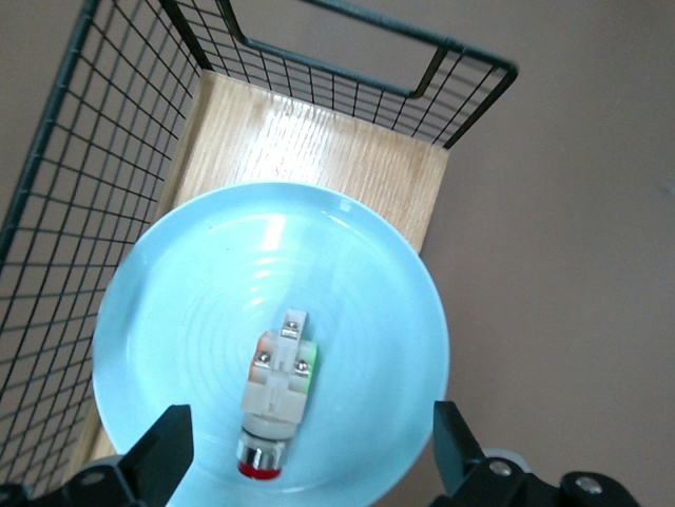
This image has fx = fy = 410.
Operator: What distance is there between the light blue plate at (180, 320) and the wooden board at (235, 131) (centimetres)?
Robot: ~11.4 centimeters
